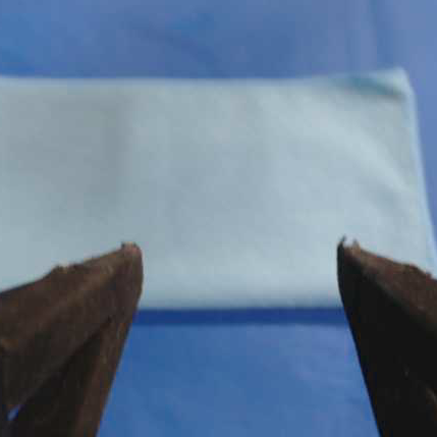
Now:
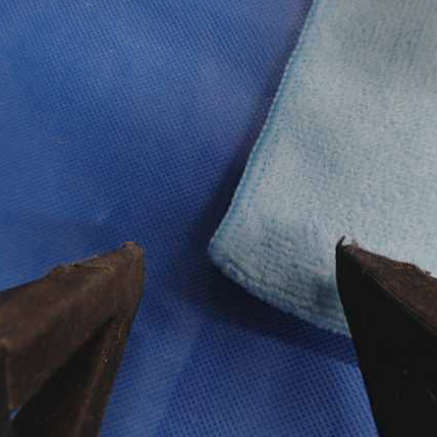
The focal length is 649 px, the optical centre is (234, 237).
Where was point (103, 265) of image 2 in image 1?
on the gripper
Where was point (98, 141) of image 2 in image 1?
out of view
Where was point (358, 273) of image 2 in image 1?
on the gripper
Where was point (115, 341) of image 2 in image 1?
on the gripper
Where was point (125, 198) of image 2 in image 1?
out of view
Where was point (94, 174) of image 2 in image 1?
out of view
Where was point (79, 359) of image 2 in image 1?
on the gripper
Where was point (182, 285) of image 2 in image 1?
out of view
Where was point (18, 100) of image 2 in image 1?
out of view
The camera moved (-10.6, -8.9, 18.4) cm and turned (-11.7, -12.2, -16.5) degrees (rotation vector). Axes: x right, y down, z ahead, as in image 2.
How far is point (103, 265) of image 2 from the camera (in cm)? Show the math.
Same point in image 1: it moves with the camera, so can't triangulate
Depth by eye ~ 14.0 cm
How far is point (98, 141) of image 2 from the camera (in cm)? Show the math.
Same point in image 1: out of view, so can't triangulate
Depth by eye ~ 17.9 cm
